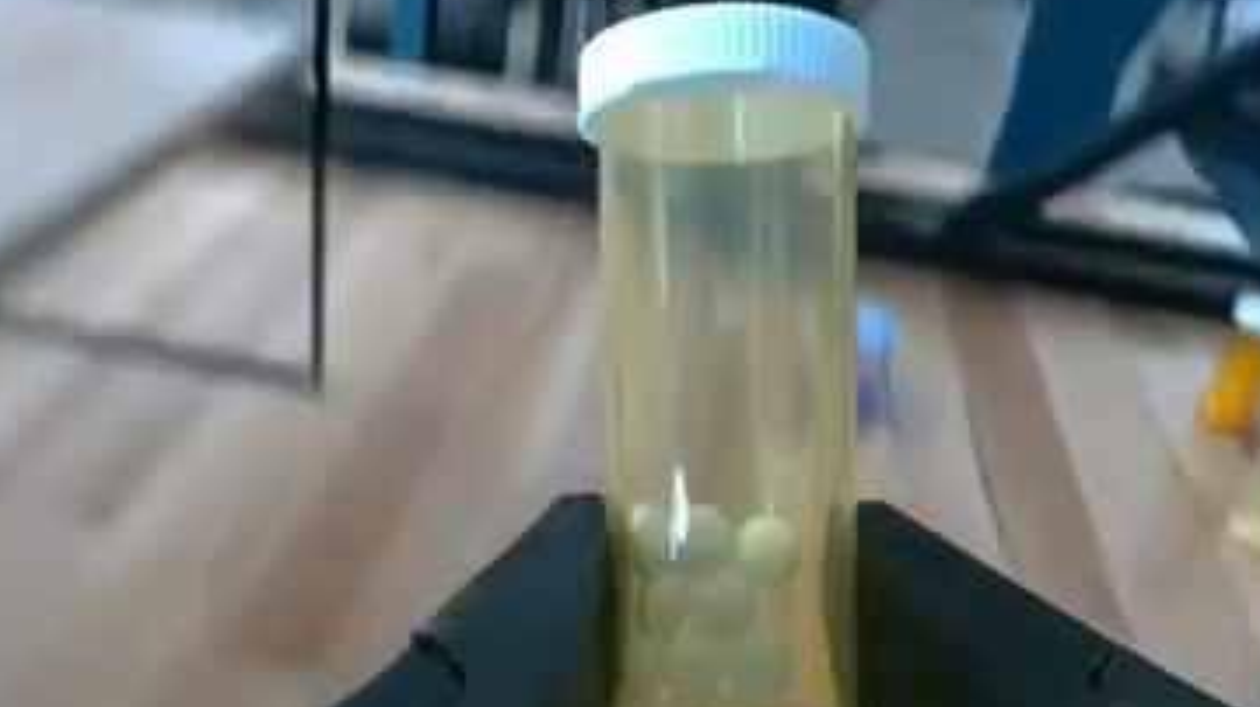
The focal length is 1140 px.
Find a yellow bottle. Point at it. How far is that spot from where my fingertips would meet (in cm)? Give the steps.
Where the fingertips would meet: at (746, 557), depth ≈ 11.0 cm
Yellow bottle: at (722, 421), depth ≈ 10.8 cm
Ahead = object depth - fingertip depth = 10.8 - 11.0 = -0.2 cm
Right of the fingertips ≈ -0.2 cm
Down from the fingertips ≈ -1.3 cm
Distance = √(ahead² + right² + down²) = √((-0.2)² + (-0.2)² + (-1.3)²) = 1.3 cm
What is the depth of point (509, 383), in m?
0.493
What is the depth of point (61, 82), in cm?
32.4
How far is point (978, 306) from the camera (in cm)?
62.3
